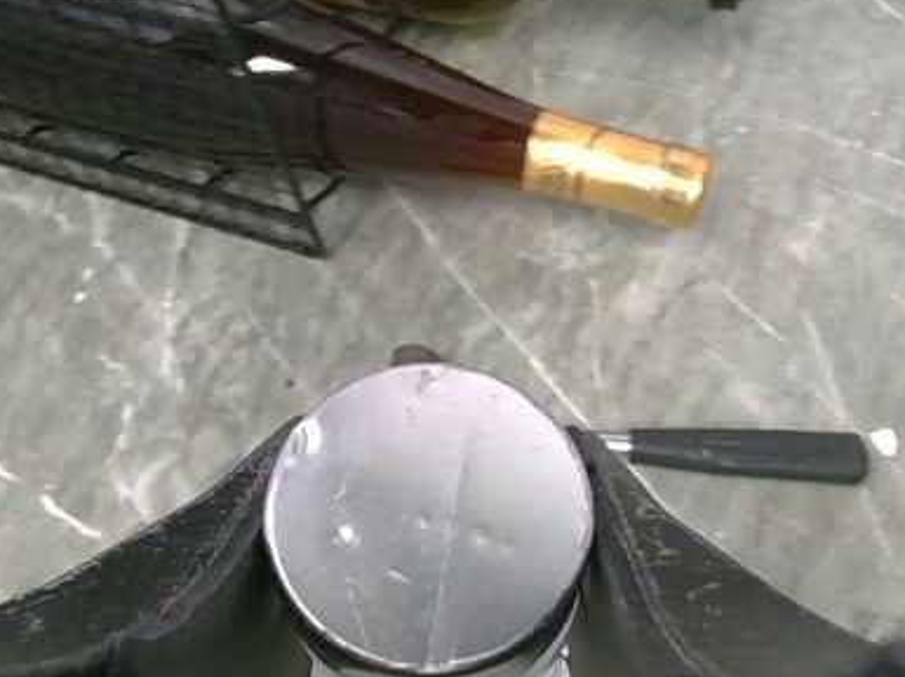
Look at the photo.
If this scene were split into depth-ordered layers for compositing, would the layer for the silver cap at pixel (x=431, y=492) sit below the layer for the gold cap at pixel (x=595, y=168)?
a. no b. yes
a
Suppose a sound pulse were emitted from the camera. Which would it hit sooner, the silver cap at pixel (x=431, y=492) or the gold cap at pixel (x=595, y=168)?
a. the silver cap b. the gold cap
a
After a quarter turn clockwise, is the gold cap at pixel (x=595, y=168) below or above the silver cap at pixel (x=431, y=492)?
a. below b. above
a
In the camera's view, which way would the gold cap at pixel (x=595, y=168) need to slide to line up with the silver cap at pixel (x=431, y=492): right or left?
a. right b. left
b
